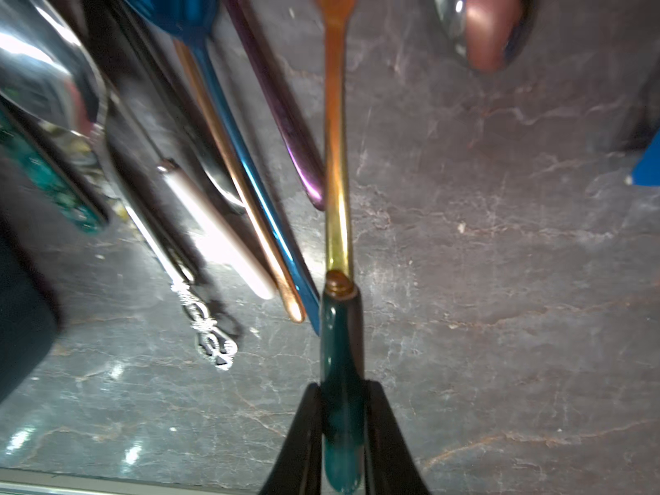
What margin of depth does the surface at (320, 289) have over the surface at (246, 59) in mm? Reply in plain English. Looks like 49mm.
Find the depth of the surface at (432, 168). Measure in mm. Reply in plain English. 135mm from the camera.
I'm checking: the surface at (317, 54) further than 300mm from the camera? no
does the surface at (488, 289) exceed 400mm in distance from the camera no
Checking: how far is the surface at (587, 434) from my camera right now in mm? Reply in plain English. It's roughly 218mm from the lens.
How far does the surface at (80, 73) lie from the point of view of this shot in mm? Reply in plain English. 109mm or so.
